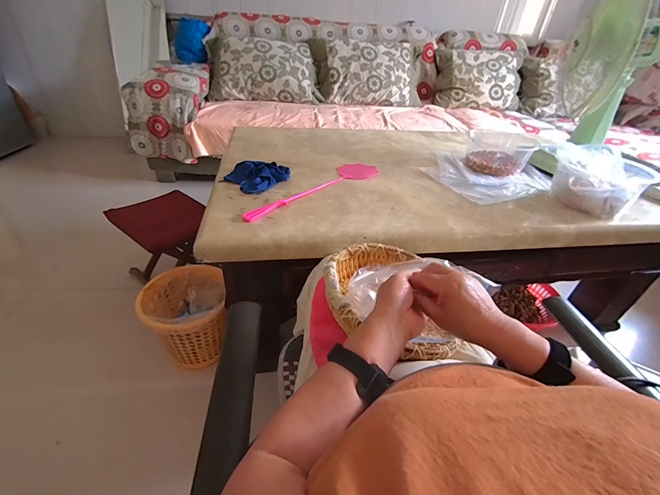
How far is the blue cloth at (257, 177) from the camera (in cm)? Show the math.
Edge pixels: (223, 177), (290, 177)
Actual span ≈ 18.7 cm
Span in pixels = 290 - 223 = 67 px
Focal length ≈ 310 px
Distance = focal length * actual span / span in pixels = 310 * 18.7 / 67 = 86.5 cm
